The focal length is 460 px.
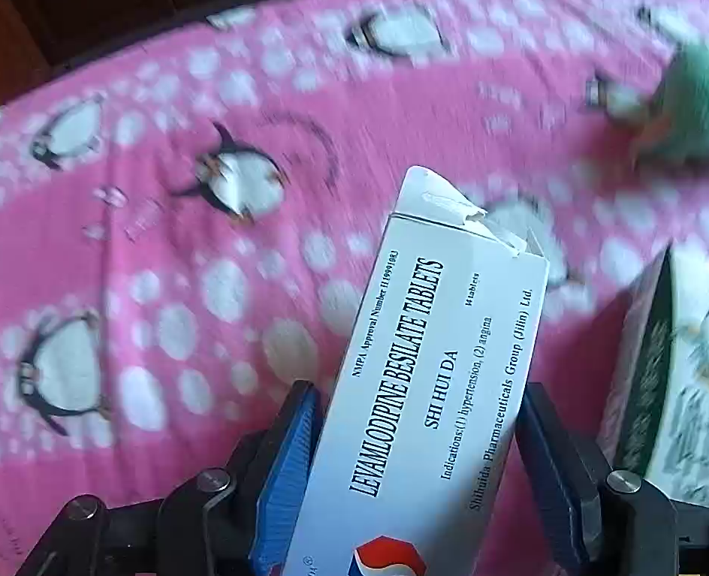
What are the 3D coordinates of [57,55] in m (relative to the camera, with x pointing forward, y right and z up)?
(0.945, -0.827, 0.610)

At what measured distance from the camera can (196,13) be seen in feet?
3.308

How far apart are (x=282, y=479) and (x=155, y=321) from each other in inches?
4.21

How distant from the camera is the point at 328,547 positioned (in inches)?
3.77

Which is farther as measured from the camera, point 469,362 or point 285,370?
point 285,370

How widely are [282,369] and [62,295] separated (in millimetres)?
111

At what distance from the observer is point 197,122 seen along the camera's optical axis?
208mm

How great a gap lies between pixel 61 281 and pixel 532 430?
0.651ft

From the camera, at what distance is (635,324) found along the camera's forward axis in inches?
5.31

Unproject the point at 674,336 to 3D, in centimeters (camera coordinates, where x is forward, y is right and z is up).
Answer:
(11.3, 9.4, -1.5)

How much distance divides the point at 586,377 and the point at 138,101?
25.4cm

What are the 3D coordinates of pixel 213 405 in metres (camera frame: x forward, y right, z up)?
(0.157, -0.051, -0.041)

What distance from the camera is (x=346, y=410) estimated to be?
0.352 feet

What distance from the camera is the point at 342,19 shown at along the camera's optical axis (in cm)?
23.1

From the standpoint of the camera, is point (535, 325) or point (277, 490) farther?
point (535, 325)

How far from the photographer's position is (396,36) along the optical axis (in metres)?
0.221

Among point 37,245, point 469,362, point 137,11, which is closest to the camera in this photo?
point 469,362

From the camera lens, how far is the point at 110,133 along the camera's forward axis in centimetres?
21.4

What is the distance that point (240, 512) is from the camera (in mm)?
76

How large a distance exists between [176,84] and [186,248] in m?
0.106

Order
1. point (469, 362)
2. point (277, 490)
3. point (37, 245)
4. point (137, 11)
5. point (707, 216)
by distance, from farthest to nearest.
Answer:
point (137, 11) → point (37, 245) → point (707, 216) → point (469, 362) → point (277, 490)

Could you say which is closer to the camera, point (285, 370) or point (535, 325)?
point (535, 325)

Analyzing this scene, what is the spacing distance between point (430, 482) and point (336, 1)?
0.259m
